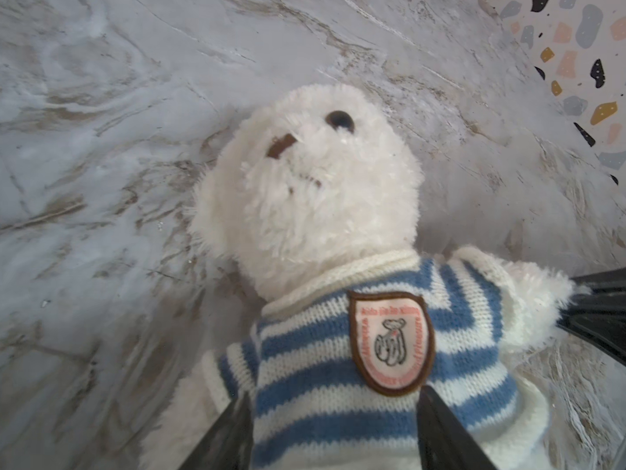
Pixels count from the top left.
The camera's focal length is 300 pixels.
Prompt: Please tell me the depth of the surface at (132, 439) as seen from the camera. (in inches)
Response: 6 inches

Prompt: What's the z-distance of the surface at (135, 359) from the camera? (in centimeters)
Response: 16 centimeters

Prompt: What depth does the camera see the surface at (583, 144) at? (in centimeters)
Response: 45 centimeters

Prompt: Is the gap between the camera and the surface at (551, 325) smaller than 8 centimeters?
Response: no

